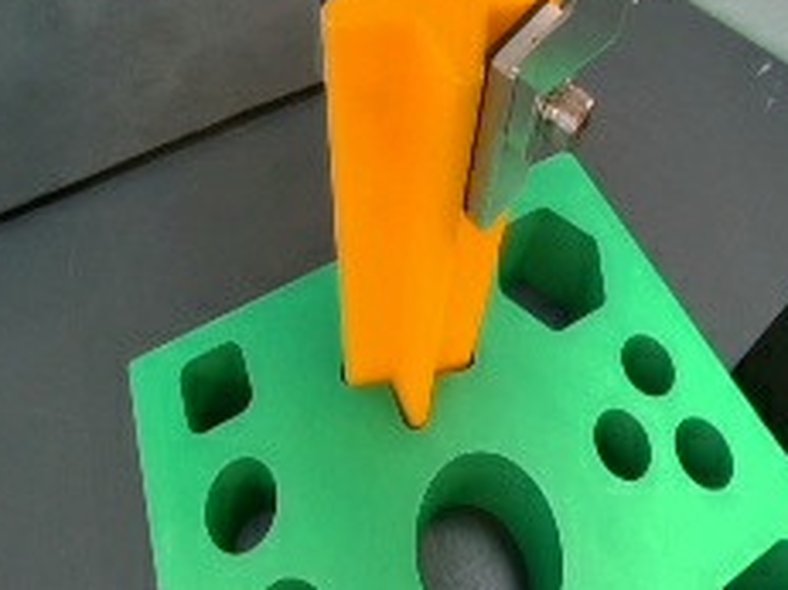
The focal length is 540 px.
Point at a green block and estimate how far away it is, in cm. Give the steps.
Location: (632, 482)
Edge pixels: (134, 407), (748, 407)
Span in pixels = 748 - 134 = 614 px
Real span ≈ 25.4 cm
Distance = focal length · real span / span in pixels = 540 · 25.4 / 614 = 22.3 cm
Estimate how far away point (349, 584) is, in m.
0.19
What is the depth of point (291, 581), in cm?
19.2
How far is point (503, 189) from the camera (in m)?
0.13
